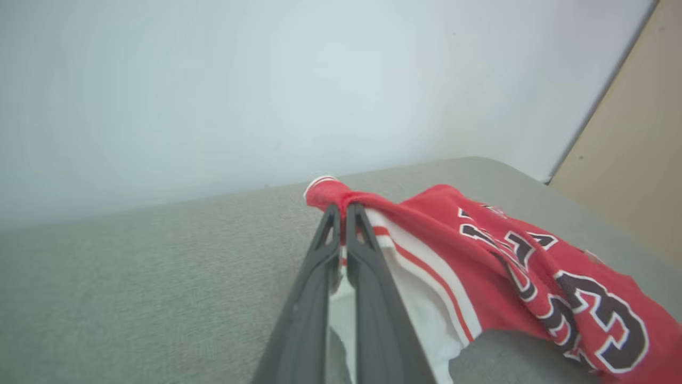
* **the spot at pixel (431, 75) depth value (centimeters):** 57.1
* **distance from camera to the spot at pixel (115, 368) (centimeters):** 16.1
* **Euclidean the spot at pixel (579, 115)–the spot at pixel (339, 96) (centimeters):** 104.0
